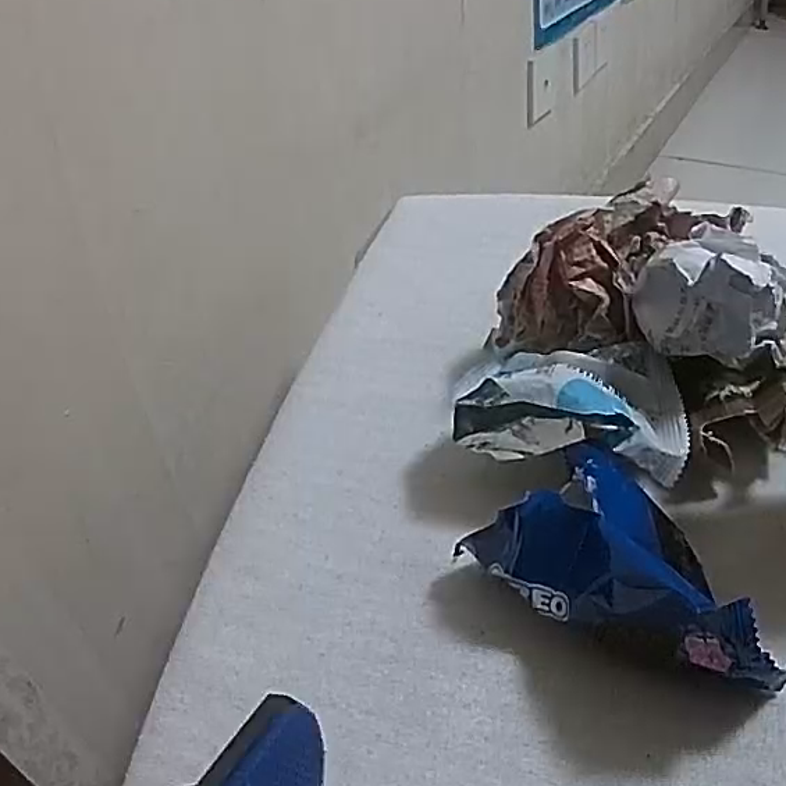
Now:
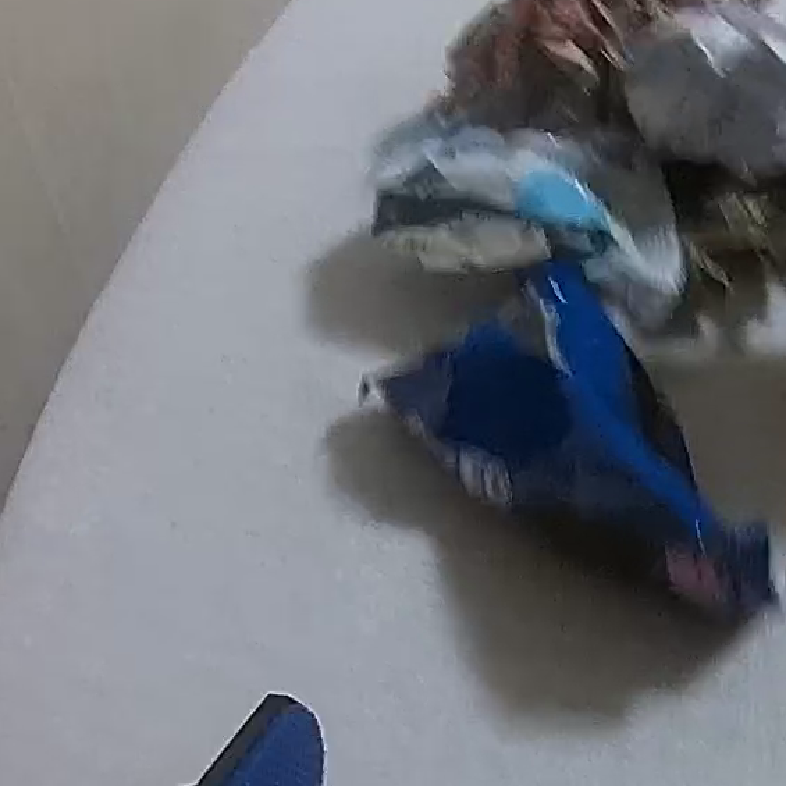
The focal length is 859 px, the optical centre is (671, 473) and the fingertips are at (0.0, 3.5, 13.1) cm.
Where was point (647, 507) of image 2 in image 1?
[667, 604]
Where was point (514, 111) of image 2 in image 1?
[552, 337]
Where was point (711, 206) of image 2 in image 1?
[710, 391]
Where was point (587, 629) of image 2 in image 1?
[635, 712]
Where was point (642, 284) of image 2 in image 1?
[659, 454]
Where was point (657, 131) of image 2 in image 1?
[659, 338]
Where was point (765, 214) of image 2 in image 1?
[751, 390]
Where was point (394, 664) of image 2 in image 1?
[485, 748]
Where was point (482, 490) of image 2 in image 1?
[547, 611]
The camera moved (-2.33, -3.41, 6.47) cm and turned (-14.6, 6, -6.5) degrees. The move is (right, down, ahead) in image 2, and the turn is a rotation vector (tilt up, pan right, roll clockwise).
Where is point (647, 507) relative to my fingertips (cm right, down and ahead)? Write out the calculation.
In image 1: (667, 604)
Lens distortion: small
Without the rotation = (667, 604) rotated by (14.6, -6, 6.5) degrees = (574, 378)
Parallax in y = 378 - 507 = -129 px
Pixels from centre = 378 - 473 = -95 px
Depth = (focal length * move down - pixels from centre * move ahead) / parallax = (859 * (-3.41) - (-95) * 6.47) / (-129) = (-2929.19 - (-614.65)) / (-129) = -2314.54 / (-129) = 17.9 cm
Right of the camera = (x - centre x) * depth / focal length = (647 - 671) * 17.9 / 859 = -0.5 cm
Down from the camera = (y - centre y) * depth / focal length = (507 - 473) * 17.9 / 859 = 0.7 cm
From the fingertips = (right, down, depth) - fingertips = (-0.5, 0.7, 17.9) - (0.0, 3.5, 13.1) = (-0.5, -2.8, 4.8) cm
If I closed now, would that point be between the fingertips? no
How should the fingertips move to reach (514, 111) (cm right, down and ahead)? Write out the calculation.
In image 1: (552, 337)
Lens distortion: too large to triangulate
Estimated depth: about 25.5 cm
Right of the camera: about -5.1 cm
Down from the camera: about -11.6 cm
From the fingertips = (right, down, depth) - fingertips = (-5.1, -11.6, 25.5) - (0.0, 3.5, 13.1) = (-5.1, -15.1, 12.4) cm
If I closed now, would that point be between the fingertips? no
